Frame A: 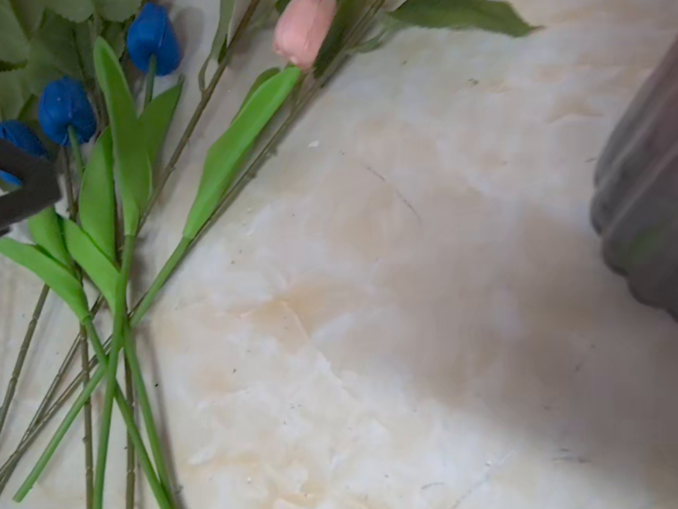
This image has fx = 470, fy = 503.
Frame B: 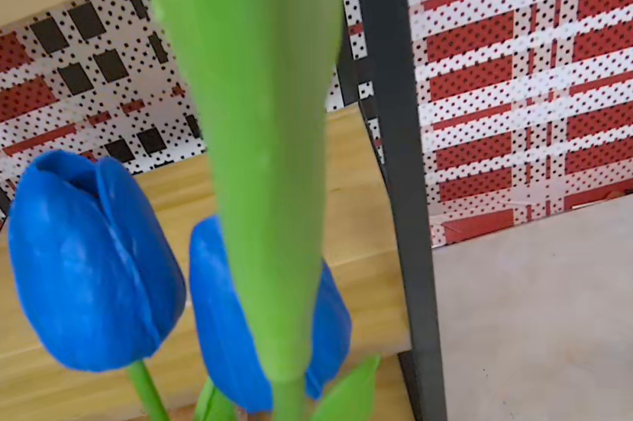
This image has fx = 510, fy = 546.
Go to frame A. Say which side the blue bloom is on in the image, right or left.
left
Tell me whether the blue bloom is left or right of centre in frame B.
left
